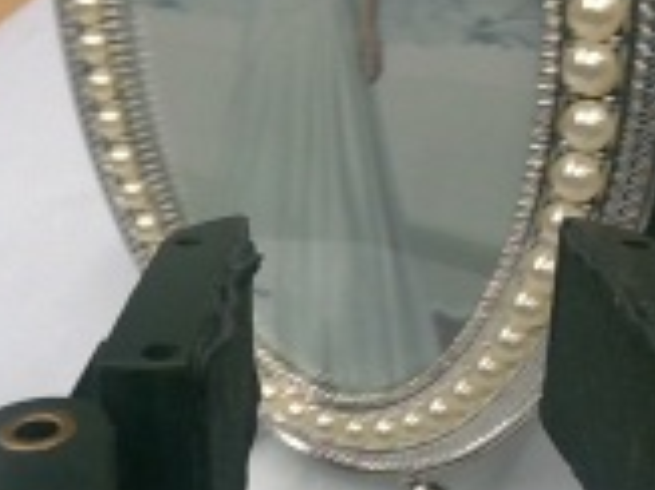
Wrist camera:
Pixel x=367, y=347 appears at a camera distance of 173 mm.
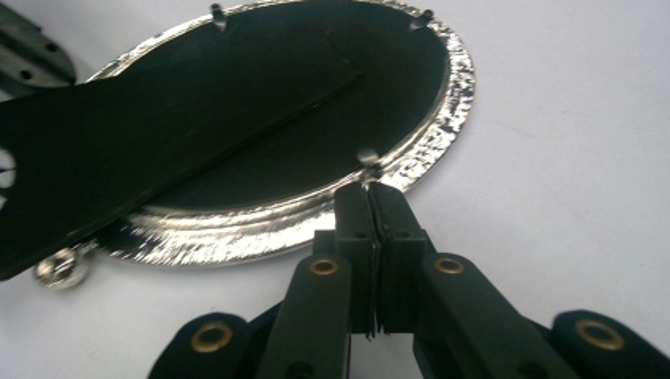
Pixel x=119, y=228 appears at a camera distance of 89 mm.
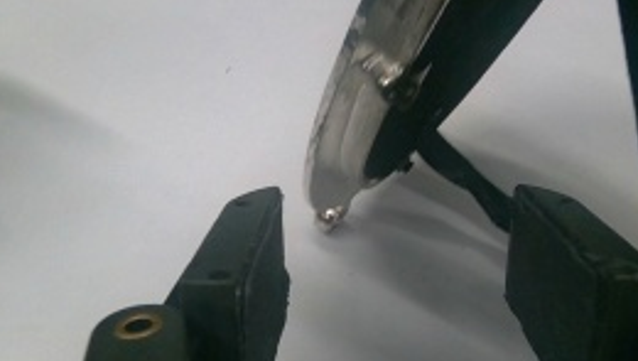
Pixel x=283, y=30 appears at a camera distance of 277 mm.
